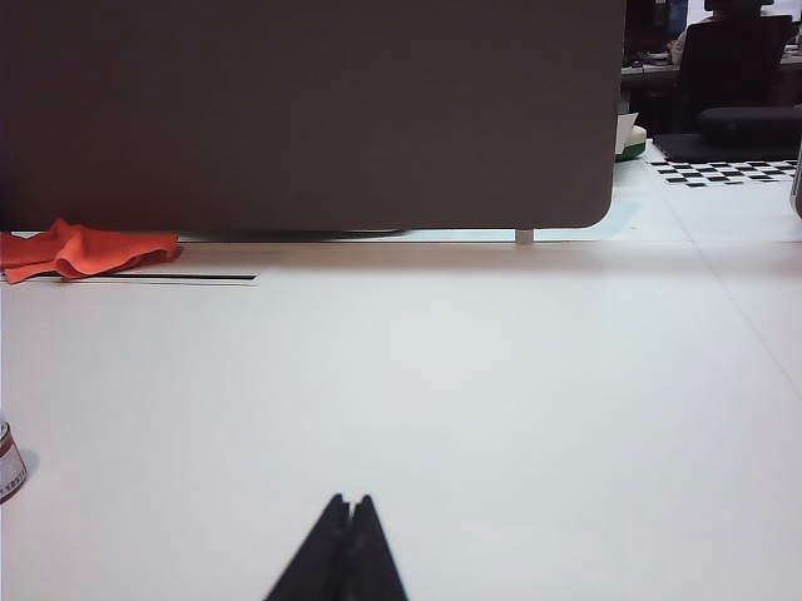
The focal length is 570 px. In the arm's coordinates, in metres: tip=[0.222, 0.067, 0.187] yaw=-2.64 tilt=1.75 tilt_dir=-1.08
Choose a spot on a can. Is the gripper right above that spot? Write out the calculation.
Can: pixel (13, 468)
Where the gripper would land: below the picture
Gap right in the picture ~ -0.259 m
Gap up in the picture ~ 0.222 m
Picture right, in the arm's axes = (cos(yaw), sin(yaw)) = (cos(-2.64), sin(-2.64)) = (-0.877, -0.481)
Picture up, in the arm's axes = (-sin(yaw), cos(yaw)) = (0.481, -0.877)
Move = gap right * picture right + gap up * picture up = -0.259 * (-0.877, -0.481) + 0.222 * (0.481, -0.877) = (0.334, -0.070) m
Target = tip + move = (0.222, 0.067) + (0.334, -0.070) = (0.556, -0.003) m
Length of the move = sqrt(0.334**2 + (-0.070)**2) = 0.341 m
Lined up (within 0.02 m)? 0.341 >= 0.02, so no
